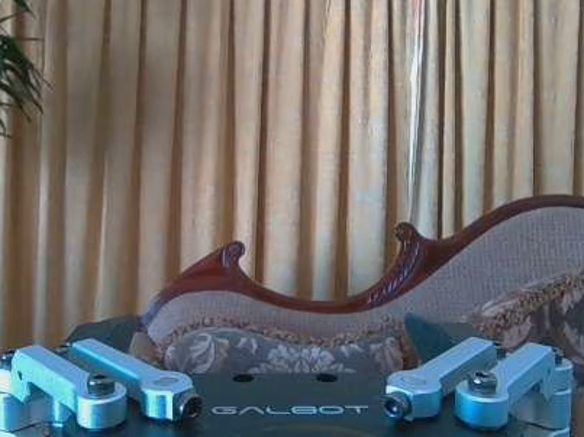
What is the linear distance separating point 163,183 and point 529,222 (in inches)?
55.67

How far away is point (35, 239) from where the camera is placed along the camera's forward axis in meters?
2.364

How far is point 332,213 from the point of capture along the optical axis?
2.429 m

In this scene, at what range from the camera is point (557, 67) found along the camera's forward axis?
8.201ft

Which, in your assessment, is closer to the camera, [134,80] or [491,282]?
[491,282]

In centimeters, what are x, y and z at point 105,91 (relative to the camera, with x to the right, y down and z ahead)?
(-80.0, -54.4, 236.7)

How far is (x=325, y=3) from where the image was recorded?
2.411 meters

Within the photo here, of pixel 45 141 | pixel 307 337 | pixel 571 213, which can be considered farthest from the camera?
pixel 45 141

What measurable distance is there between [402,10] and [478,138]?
0.631 m

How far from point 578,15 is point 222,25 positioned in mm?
1523

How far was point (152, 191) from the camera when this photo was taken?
240.4cm

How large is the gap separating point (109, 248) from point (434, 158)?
1.431 m

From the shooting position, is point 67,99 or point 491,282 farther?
point 67,99

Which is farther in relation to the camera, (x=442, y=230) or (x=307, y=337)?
(x=442, y=230)

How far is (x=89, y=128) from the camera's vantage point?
2.369 m

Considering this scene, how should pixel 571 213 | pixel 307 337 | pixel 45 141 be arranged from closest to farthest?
pixel 307 337 → pixel 571 213 → pixel 45 141

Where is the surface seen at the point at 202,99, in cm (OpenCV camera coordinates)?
(-38.4, -51.2, 239.7)

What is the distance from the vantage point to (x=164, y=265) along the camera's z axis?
242.2cm

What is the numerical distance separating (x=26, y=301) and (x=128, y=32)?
1237mm

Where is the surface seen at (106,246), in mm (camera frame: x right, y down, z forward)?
(-799, 121, 2409)

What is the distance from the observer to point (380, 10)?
2.405 m

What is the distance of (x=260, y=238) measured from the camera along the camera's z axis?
243.1cm

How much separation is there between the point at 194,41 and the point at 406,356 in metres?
1.537
